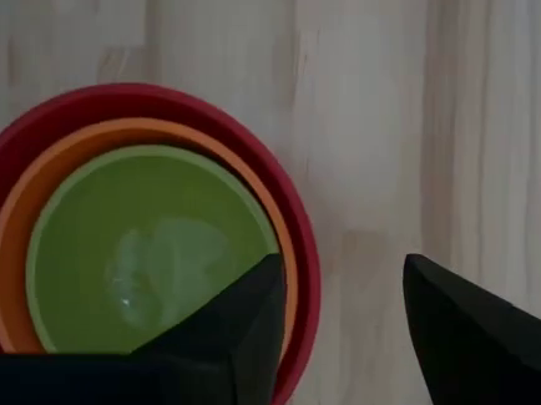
### To move the orange bowl seen at <112, 135> toward the frame edge it is already nearest, should the wrist yaw left or right?
right

### If the orange bowl seen at <112, 135> were slid straight up to the top edge of the photo, would it still be in the right half?
no

